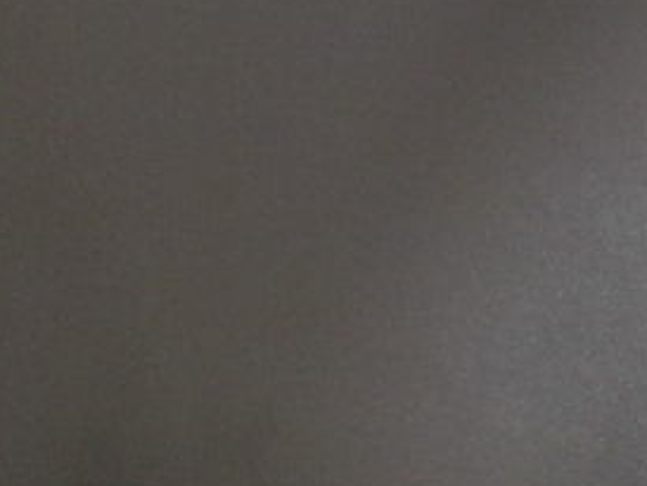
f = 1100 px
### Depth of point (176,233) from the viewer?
28.2 cm

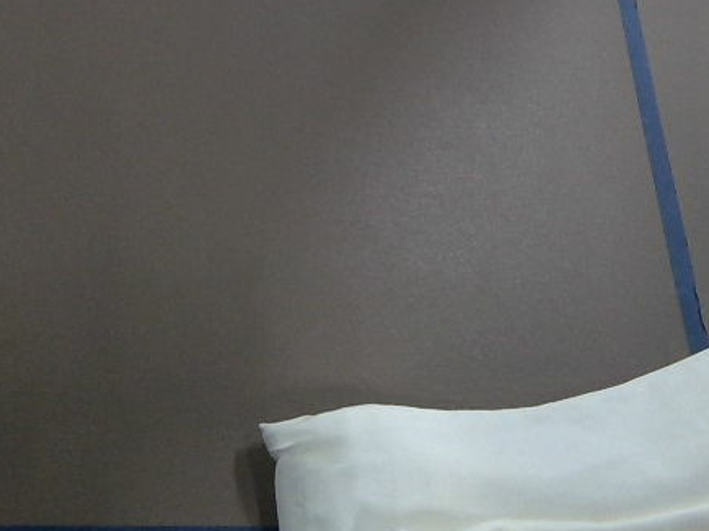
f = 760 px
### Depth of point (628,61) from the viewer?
34.6 cm

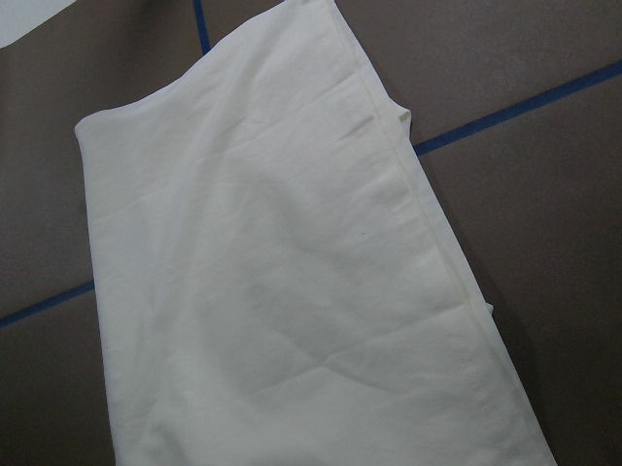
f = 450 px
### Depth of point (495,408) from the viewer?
28.7 cm

